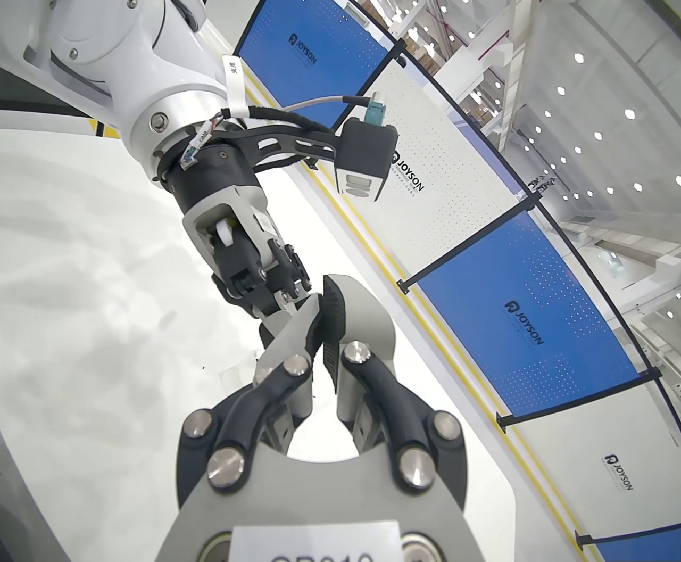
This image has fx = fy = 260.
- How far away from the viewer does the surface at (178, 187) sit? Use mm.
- approx. 164 mm
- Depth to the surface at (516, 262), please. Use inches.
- approx. 69.2 in
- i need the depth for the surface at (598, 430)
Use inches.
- approx. 69.5 in
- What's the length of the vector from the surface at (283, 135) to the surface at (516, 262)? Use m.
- approx. 2.057 m
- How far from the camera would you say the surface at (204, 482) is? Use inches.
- approx. 2.2 in
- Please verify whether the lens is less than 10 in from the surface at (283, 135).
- yes
